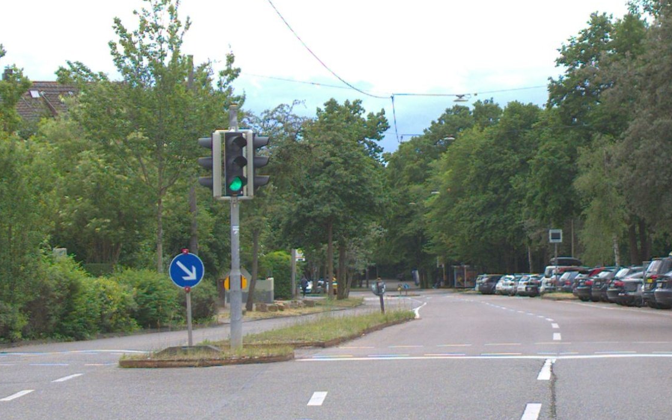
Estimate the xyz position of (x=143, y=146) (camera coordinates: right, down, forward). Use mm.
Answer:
(-4579, -1500, 49056)

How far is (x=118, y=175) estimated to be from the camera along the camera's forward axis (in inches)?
2280

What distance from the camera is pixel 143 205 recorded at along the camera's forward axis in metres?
49.4

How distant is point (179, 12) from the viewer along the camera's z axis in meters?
49.0

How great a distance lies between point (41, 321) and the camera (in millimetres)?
34949

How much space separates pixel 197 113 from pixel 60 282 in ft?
40.4

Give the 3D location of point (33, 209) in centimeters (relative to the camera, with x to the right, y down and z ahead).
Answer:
(-514, -1, 3502)

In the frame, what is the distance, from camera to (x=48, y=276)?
3553 centimetres

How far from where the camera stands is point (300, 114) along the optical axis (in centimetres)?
6616

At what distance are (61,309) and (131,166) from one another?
13.1 meters

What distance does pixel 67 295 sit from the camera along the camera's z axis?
3662 cm

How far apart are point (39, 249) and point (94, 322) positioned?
10.4ft

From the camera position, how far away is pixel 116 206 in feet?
191

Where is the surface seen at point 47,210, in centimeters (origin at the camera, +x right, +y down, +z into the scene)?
(-494, 0, 3523)

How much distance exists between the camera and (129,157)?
196ft
